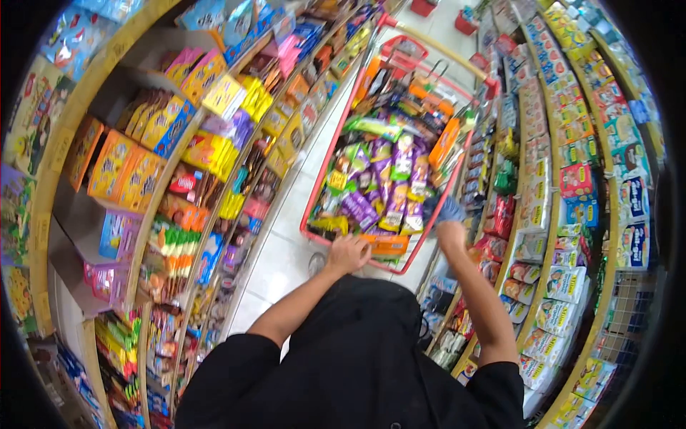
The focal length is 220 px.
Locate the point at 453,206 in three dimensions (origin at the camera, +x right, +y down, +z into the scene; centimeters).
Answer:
(34.0, -2.4, 57.2)

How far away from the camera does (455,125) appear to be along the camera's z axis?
502 millimetres

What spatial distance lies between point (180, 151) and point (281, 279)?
1.032m

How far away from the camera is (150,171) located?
0.278 m

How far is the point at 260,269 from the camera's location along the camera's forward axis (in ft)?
3.958

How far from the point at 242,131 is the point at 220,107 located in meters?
0.143

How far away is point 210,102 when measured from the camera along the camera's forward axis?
1.110 ft

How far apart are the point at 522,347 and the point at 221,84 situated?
1.141 metres

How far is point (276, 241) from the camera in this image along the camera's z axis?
124.0cm

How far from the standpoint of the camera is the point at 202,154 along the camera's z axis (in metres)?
0.440

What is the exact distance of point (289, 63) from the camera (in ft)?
1.689

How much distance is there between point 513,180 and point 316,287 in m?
1.178

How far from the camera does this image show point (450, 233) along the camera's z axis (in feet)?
1.475

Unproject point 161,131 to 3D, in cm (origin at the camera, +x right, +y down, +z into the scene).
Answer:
(-31.4, -15.1, 28.3)

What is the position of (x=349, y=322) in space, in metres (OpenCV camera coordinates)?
(0.026, 0.203, 0.380)

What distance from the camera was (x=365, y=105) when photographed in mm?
606
